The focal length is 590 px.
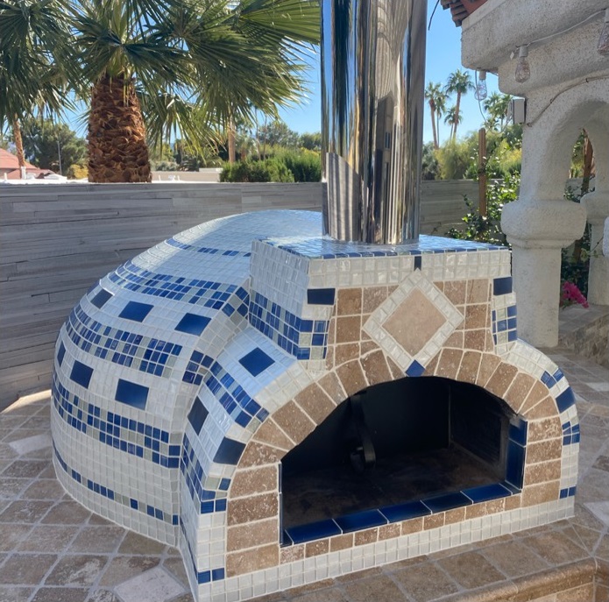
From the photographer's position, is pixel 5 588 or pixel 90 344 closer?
pixel 5 588

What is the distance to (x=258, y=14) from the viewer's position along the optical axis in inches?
237

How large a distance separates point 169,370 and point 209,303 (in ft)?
1.26

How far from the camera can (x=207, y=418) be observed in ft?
8.40

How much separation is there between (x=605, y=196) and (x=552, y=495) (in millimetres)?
5335

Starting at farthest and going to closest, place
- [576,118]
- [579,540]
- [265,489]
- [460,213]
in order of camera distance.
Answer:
[460,213]
[576,118]
[579,540]
[265,489]

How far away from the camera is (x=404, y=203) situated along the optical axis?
285 centimetres

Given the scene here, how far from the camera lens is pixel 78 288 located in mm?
5316

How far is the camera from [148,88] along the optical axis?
6121mm

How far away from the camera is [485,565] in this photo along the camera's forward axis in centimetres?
273

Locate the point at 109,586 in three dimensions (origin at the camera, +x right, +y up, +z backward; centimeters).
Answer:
(-86, -125, -260)

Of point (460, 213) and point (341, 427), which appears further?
point (460, 213)

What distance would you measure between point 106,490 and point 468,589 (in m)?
1.82

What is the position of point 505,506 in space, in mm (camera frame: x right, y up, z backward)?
(1001, -1027, -2957)

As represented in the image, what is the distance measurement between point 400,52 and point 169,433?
2057 mm

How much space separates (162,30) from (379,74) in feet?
13.1

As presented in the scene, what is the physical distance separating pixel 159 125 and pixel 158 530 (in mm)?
5439

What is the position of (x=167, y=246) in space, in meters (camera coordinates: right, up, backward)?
(-0.89, 0.35, -3.87)

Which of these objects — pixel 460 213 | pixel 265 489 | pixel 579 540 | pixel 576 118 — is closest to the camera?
pixel 265 489

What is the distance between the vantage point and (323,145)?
9.68ft

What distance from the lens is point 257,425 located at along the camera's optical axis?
239 centimetres

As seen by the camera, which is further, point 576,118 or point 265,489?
point 576,118

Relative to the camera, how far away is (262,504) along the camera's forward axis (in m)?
2.46
